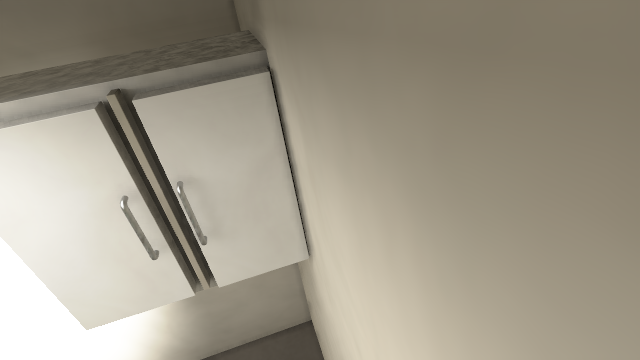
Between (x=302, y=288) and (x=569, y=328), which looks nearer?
(x=569, y=328)

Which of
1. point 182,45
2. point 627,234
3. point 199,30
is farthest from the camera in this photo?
point 199,30

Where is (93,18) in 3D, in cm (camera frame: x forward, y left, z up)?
(138.8, 95.9, 68.3)

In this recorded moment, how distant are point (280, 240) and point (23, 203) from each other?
686 mm

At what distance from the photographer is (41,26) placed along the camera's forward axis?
135.2cm

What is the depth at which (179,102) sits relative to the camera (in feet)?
2.62

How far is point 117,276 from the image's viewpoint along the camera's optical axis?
0.99m

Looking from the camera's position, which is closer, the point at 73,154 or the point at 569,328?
the point at 569,328

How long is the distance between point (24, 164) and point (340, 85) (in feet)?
2.72

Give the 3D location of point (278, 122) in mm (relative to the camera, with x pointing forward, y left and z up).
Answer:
(898, 114, 157)

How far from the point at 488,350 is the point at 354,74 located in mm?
234

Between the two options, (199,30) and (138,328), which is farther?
(138,328)

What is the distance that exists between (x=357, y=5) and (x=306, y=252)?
3.312 feet

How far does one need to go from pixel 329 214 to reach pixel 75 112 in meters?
0.63

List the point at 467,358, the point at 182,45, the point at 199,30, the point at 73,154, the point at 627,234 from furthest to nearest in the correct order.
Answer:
1. the point at 199,30
2. the point at 182,45
3. the point at 73,154
4. the point at 467,358
5. the point at 627,234

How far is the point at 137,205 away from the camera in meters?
0.90

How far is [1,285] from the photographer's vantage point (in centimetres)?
187.1

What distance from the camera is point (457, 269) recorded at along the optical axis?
0.703 feet

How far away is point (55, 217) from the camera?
0.85m

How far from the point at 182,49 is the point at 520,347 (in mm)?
1112

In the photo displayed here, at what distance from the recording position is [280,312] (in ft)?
8.88

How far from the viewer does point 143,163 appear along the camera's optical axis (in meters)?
0.86

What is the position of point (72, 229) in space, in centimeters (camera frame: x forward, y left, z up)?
(87.9, 66.3, -13.3)
